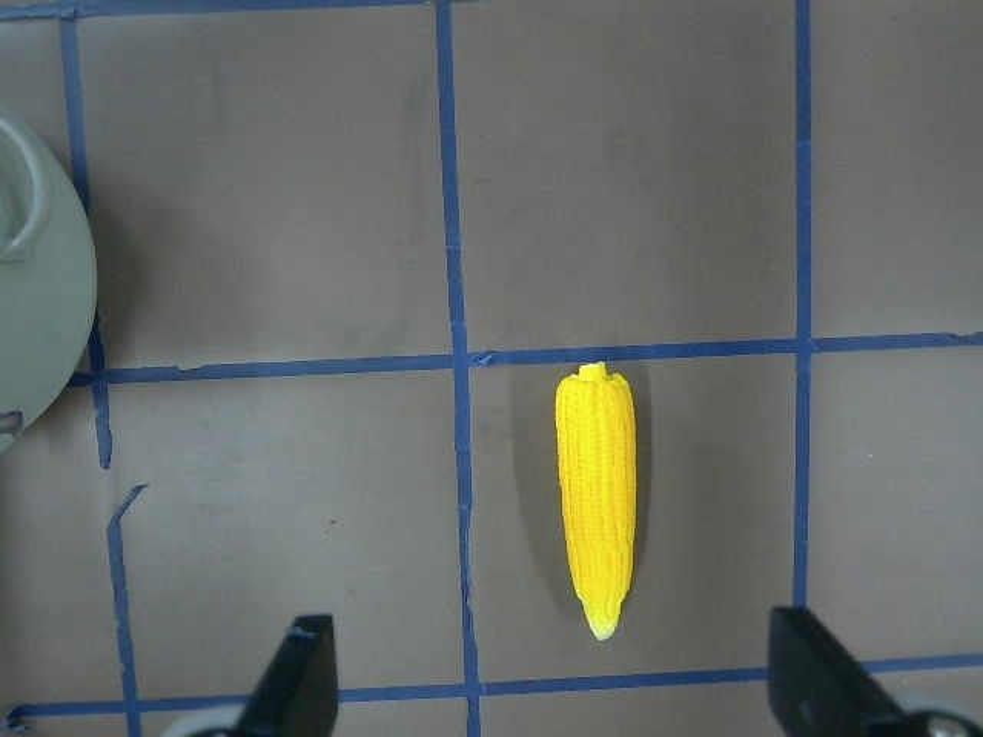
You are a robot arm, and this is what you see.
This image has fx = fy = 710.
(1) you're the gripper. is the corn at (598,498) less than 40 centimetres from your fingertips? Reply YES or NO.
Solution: YES
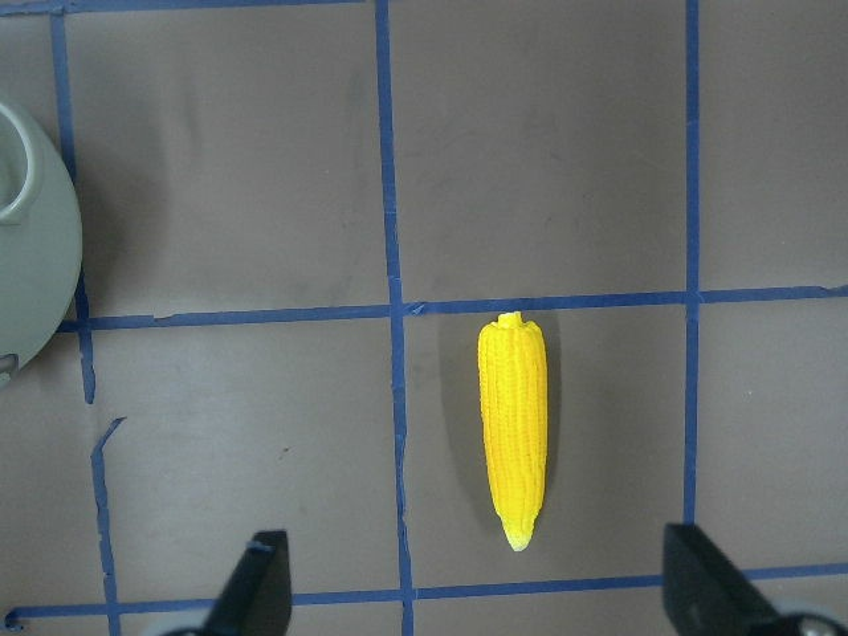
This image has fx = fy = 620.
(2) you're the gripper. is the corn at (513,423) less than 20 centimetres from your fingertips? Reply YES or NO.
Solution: NO
